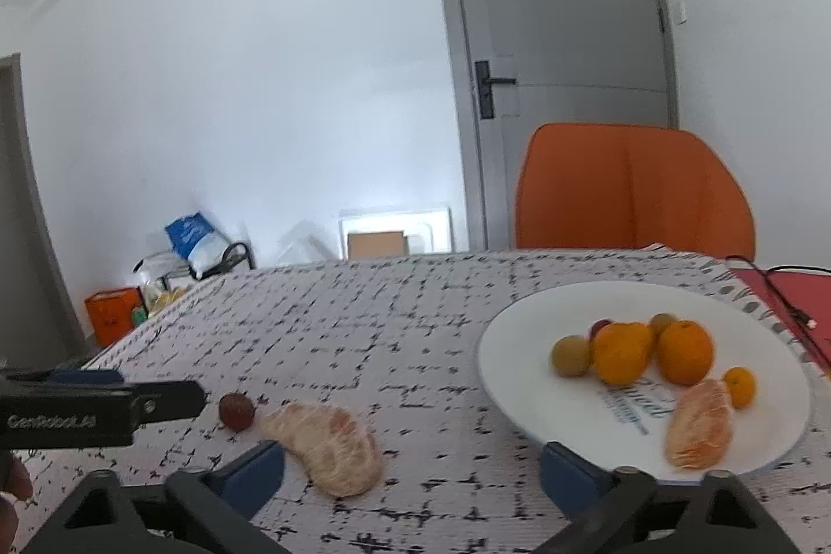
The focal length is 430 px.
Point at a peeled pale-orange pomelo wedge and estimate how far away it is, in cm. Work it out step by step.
Location: (330, 452)
Edge pixels: (301, 467), (353, 414)
Size in pixels = sqrt((353 - 301)^2 + (467 - 414)^2) = 74 px
True size ≈ 4.0 cm
Distance = focal length * true size / size in pixels = 430 * 4.0 / 74 = 23.2 cm
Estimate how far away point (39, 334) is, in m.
1.880
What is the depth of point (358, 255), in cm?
175.9
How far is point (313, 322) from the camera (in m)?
0.388
